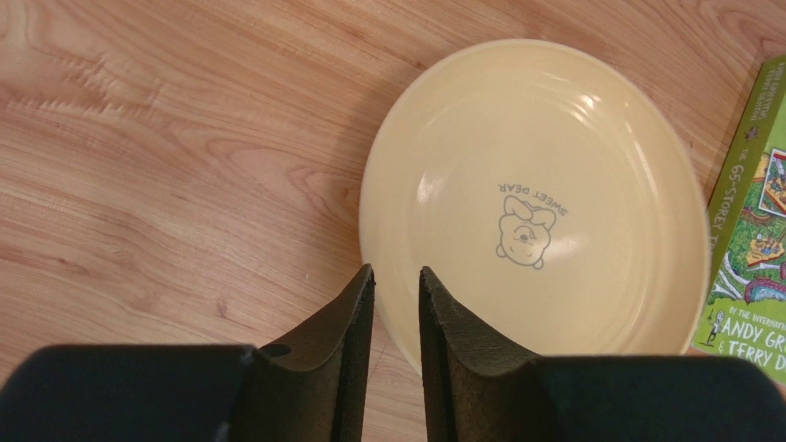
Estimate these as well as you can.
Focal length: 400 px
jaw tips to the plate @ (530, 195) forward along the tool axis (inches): 2.9
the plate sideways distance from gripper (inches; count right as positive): 2.9
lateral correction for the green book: right
